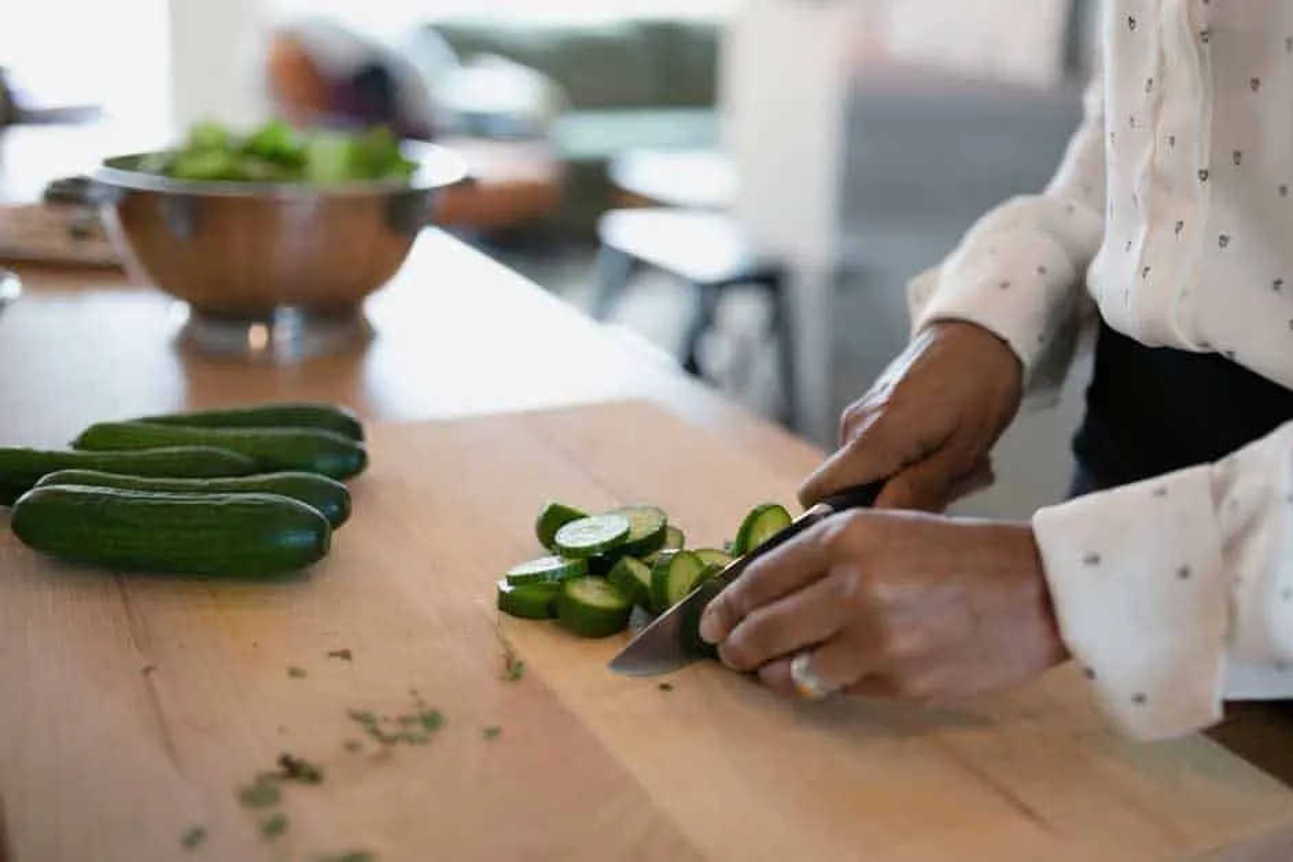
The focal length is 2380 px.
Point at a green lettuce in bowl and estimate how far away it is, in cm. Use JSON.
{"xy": [282, 157], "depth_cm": 168.8}
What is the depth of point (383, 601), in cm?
121.3
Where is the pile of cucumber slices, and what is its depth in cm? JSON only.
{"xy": [619, 566], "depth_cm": 121.2}
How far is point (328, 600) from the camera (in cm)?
121.0
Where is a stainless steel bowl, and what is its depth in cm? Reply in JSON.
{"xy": [271, 251], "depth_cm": 158.6}
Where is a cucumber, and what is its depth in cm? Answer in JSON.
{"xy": [173, 531], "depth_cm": 119.9}
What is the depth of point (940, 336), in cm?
132.7
